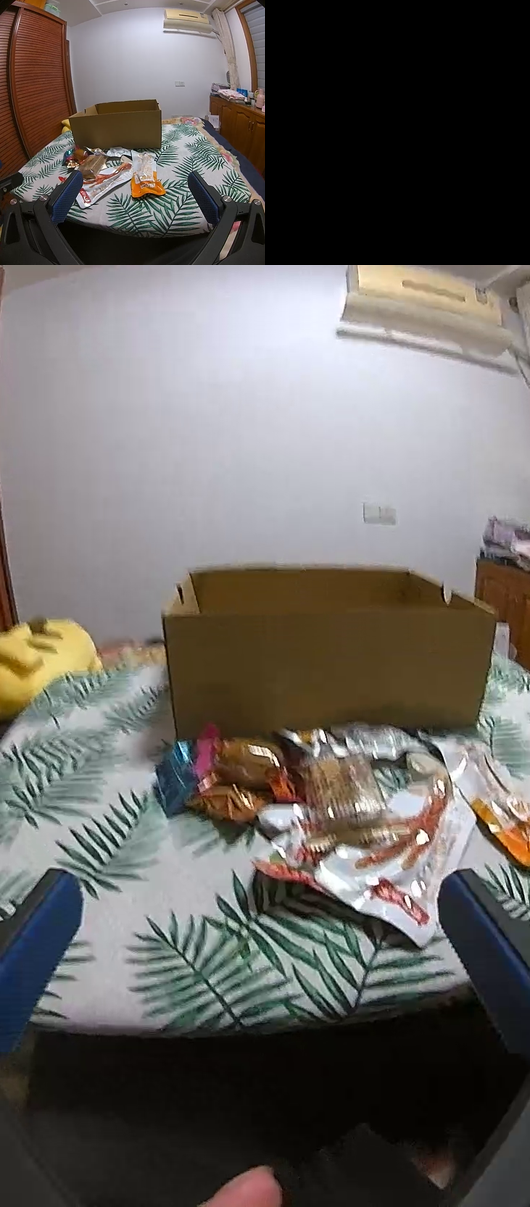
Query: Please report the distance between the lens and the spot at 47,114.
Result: 91.4cm.
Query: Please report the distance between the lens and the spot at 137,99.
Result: 216.4cm.
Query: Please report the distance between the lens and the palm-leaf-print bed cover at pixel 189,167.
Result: 29.0cm.
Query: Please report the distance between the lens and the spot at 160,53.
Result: 179.7cm.
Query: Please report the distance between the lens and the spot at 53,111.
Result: 99.9cm.
